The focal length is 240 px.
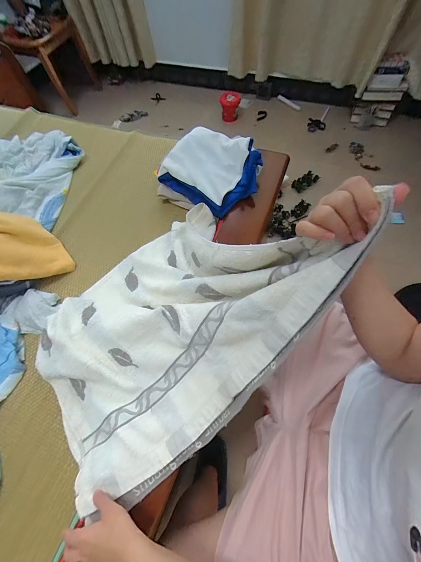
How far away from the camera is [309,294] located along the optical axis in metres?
0.273

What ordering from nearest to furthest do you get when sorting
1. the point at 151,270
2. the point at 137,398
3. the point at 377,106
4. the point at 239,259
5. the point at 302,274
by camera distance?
the point at 302,274 < the point at 239,259 < the point at 137,398 < the point at 151,270 < the point at 377,106

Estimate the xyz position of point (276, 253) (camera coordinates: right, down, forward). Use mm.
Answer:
(81, -35, 303)

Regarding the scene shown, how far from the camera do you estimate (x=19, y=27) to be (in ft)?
4.337

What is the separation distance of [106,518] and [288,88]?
2.069 m

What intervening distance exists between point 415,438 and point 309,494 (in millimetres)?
214

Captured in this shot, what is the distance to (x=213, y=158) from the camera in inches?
27.05

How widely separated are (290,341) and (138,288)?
1.369 ft

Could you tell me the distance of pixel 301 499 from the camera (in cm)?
36.1

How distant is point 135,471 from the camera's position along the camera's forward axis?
42.8 cm

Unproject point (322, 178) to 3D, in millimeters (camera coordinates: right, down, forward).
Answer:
(627, -572, 1368)

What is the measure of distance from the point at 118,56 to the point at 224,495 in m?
2.396

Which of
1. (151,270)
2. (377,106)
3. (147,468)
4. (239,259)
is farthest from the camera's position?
(377,106)

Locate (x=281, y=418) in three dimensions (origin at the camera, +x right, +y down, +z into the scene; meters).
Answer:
(0.128, 0.249, 0.442)

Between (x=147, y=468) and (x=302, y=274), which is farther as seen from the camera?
(x=147, y=468)

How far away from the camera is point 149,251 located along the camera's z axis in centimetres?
65.7

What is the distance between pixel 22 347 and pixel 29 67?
1.781 m

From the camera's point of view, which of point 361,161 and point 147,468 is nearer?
point 147,468

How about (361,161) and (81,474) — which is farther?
(361,161)

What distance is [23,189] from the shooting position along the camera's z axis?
74.7 cm

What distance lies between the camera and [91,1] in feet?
4.588

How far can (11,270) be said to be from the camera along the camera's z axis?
581 millimetres

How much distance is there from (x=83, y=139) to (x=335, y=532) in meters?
1.222
